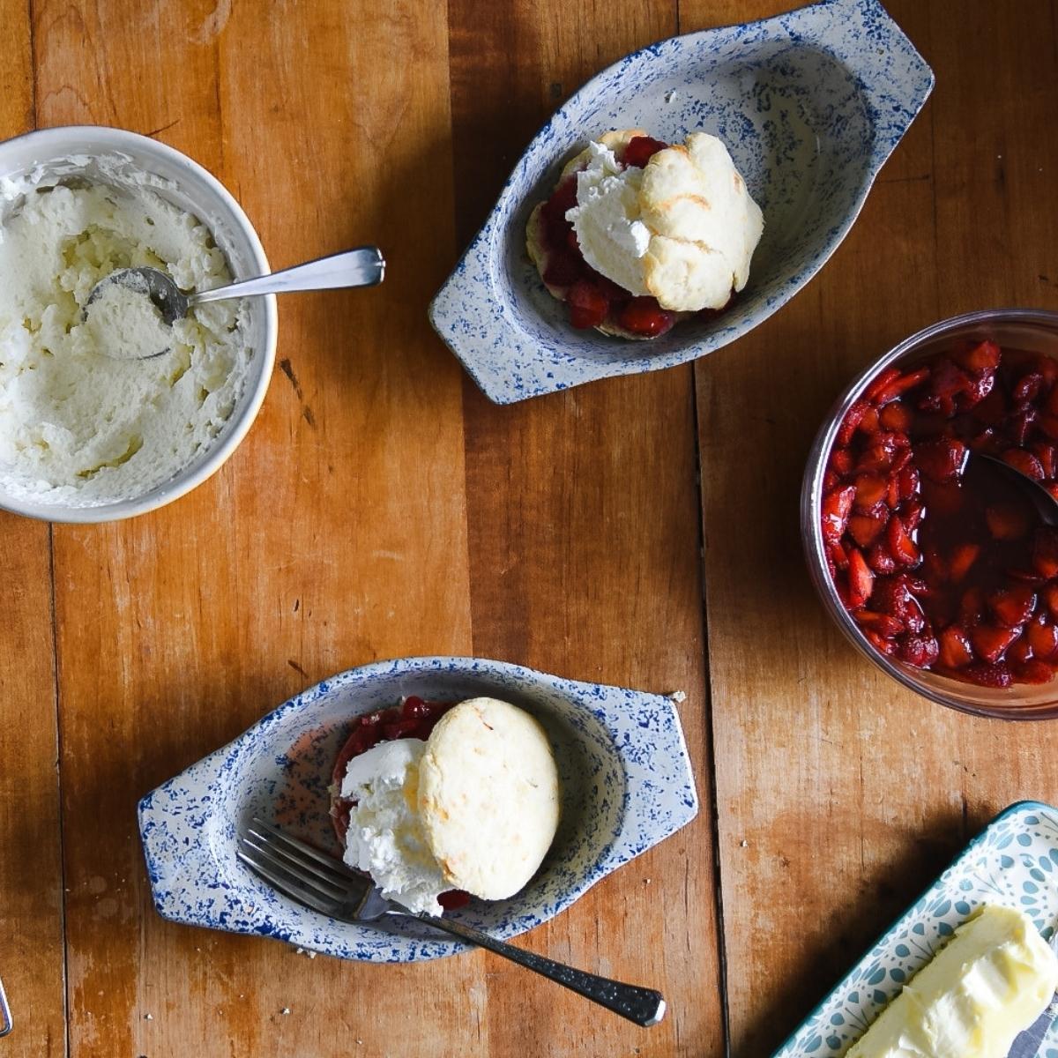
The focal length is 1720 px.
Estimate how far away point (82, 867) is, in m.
0.725
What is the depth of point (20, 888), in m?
0.723
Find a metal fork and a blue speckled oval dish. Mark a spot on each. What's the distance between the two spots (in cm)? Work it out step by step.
Metal fork: at (370, 905), depth ≈ 70.2 cm
Blue speckled oval dish: at (296, 776), depth ≈ 72.4 cm
Difference in the image plane ≈ 6.0 cm
Depth difference = 72.4 − 70.2 = 2.2 cm
Total distance = √(difference in the image plane² + depth difference²) = √(6.0² + 2.2²) = 6.4 cm
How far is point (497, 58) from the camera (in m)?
0.728
